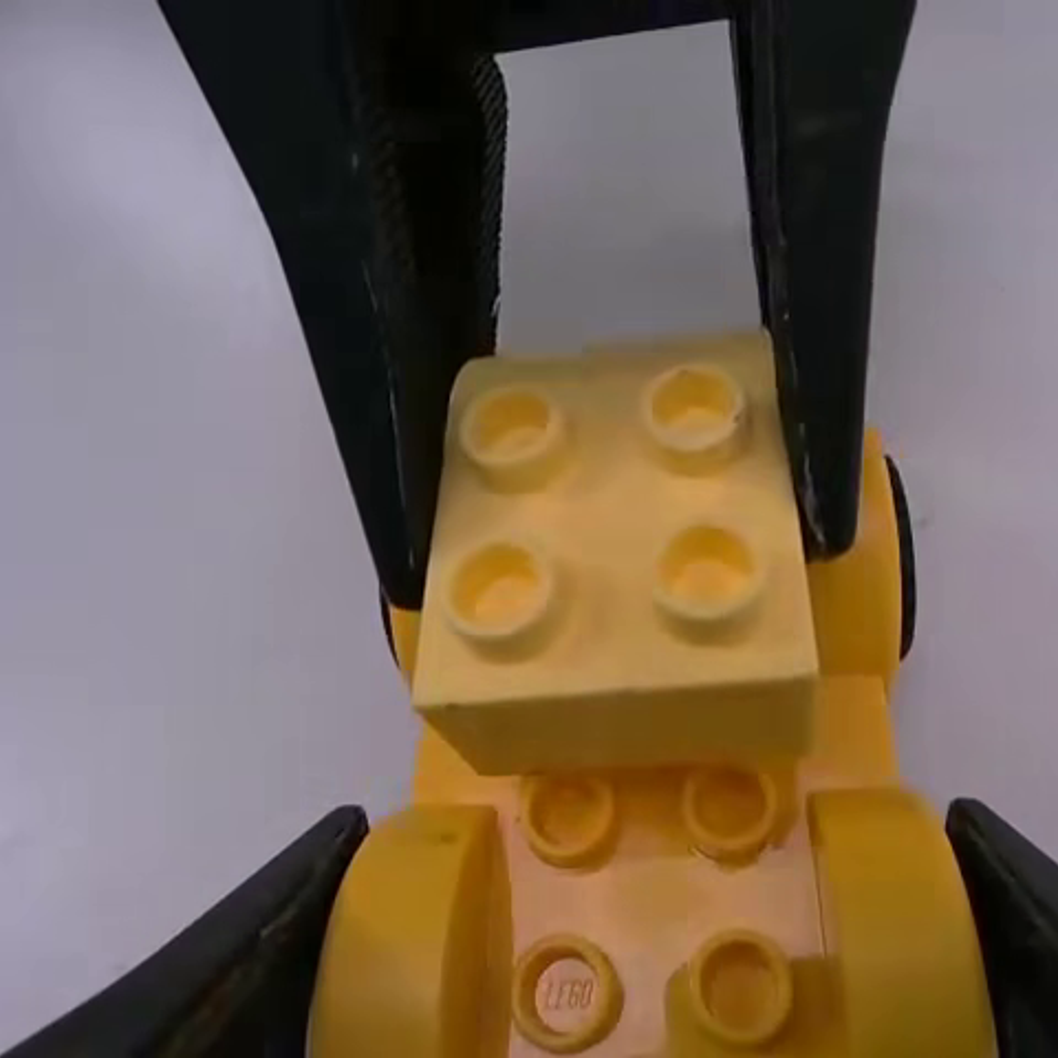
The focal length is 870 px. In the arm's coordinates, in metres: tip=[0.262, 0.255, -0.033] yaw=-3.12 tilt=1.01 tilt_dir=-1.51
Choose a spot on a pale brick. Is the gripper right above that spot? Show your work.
Pale brick: pixel (620, 563)
Going straight down, the gripper lands at: (661, 856)
Error right in the image ≈ -0.001 m
Error up in the image ≈ 0.018 m
Image right, in the arm's axes = (cos(yaw), sin(yaw)) = (cos(-3.12), sin(-3.12)) = (-1.000, -0.022)
Image up, in the arm's axes = (-sin(yaw), cos(yaw)) = (0.022, -1.000)
Move = error right × image right + error up × image up = -0.001 × (-1.000, -0.022) + 0.018 × (0.022, -1.000) = (0.001, -0.018) m
New position = tip + move = (0.262, 0.255) + (0.001, -0.018) = (0.263, 0.237) m
Length of the move = √(0.001² + (-0.018)²) = 0.018 m
Lined up (within 0.02 m)? 0.018 < 0.02, so yes
